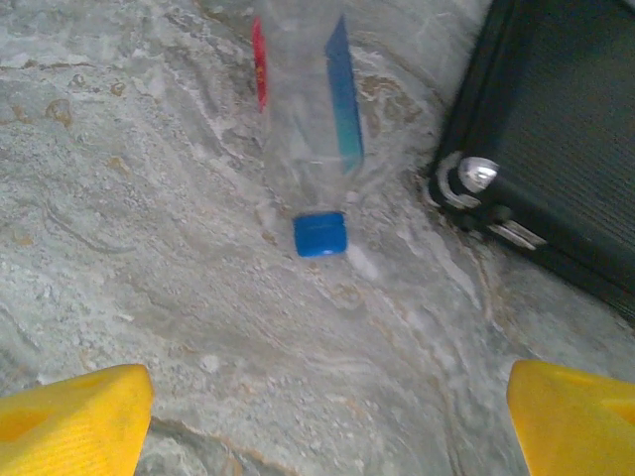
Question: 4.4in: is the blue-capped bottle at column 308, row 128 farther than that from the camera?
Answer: yes

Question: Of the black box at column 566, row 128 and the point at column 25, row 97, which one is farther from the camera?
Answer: the black box at column 566, row 128

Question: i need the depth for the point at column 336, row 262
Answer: 10in

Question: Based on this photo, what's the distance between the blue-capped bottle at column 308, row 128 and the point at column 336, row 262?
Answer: 4in

